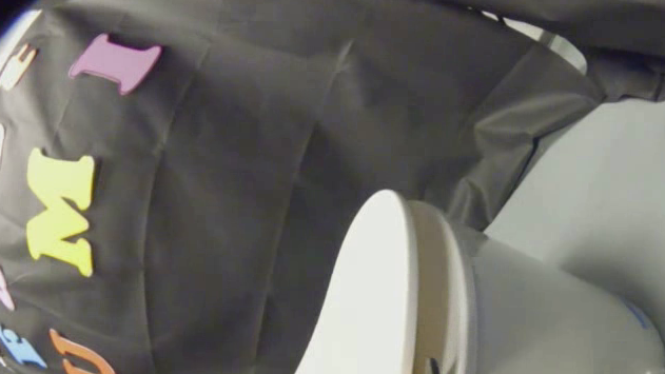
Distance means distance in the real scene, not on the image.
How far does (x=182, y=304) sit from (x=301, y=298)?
407 mm

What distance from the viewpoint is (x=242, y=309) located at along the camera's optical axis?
100.4cm

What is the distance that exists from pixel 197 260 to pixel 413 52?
0.883 meters

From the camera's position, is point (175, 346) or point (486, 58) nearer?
point (486, 58)

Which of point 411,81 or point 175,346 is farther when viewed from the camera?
point 175,346

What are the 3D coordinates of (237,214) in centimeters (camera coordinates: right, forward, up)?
(-27.3, 94.0, -7.6)

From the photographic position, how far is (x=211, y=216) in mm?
926

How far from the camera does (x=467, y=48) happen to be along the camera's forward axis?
2.607ft

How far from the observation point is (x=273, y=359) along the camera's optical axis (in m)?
1.067

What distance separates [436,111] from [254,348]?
3.445 feet

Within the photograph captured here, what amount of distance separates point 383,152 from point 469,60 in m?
0.380

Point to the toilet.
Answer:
[551,333]

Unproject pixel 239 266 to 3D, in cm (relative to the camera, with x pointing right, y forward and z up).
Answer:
(-28.9, 97.3, -25.2)

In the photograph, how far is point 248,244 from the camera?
0.964 metres

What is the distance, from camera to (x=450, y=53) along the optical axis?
2.651 feet

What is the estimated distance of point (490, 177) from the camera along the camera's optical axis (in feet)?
3.107

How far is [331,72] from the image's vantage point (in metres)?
0.857
